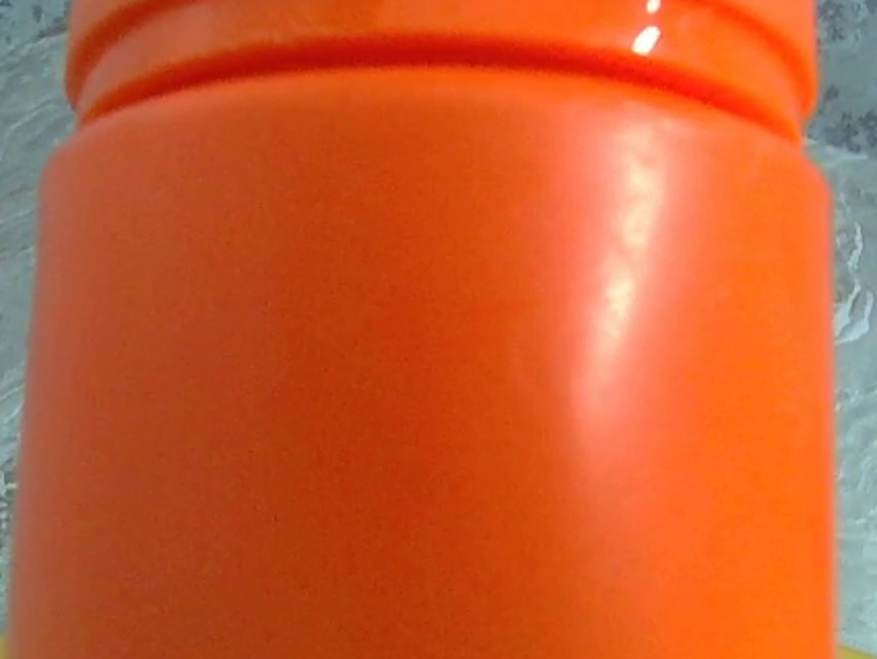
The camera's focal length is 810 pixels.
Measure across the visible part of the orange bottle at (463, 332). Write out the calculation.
True size ≈ 5.7 cm
Edge pixels: (34, 332), (828, 332)
Size in the image = 828 - 34 = 794 px
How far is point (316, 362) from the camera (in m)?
0.046
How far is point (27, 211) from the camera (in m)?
0.427
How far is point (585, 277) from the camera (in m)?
0.046
